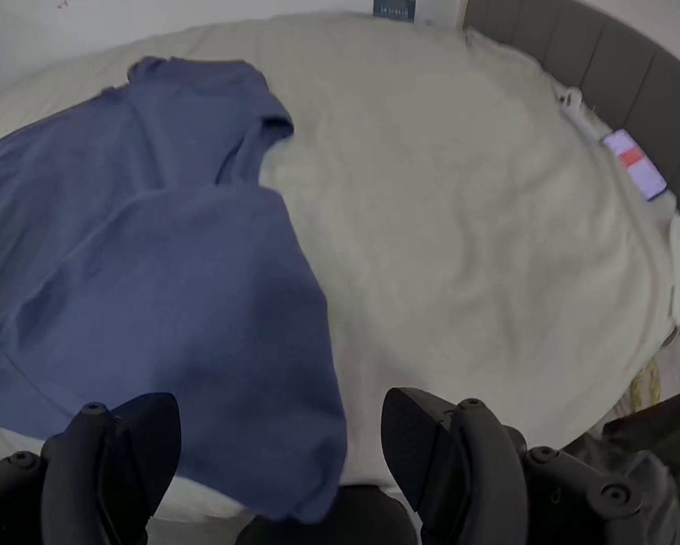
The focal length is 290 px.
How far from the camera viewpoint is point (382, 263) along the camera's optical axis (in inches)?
7.64

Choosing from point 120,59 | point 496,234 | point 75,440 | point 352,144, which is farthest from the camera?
point 120,59

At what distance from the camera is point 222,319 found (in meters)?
0.161

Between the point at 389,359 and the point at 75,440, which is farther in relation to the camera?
the point at 389,359

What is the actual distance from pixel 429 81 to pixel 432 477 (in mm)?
496

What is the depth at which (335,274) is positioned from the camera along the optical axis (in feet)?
0.607

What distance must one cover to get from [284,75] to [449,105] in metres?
0.235

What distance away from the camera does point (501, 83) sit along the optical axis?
444 millimetres

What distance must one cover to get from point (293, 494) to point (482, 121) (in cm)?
44.4

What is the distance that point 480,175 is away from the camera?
26.7cm

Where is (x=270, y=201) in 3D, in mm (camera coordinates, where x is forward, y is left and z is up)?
(204, 50, 52)

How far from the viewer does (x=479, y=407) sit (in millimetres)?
90

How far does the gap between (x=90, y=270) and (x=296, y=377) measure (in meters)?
0.163

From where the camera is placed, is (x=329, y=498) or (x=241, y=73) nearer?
(x=329, y=498)

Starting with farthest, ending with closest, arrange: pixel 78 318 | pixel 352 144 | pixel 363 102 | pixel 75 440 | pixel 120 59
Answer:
pixel 120 59 > pixel 363 102 > pixel 352 144 > pixel 78 318 > pixel 75 440

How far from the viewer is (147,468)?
7.5 cm

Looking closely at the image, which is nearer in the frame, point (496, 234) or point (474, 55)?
point (496, 234)

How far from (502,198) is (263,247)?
0.225 m

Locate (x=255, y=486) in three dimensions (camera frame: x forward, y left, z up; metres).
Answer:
(0.141, 0.045, -0.130)

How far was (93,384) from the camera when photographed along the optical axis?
147 millimetres

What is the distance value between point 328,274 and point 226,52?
1.650 feet

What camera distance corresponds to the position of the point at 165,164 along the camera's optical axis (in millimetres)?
223

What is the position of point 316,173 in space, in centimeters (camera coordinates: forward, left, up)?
(23.6, 1.8, 8.3)
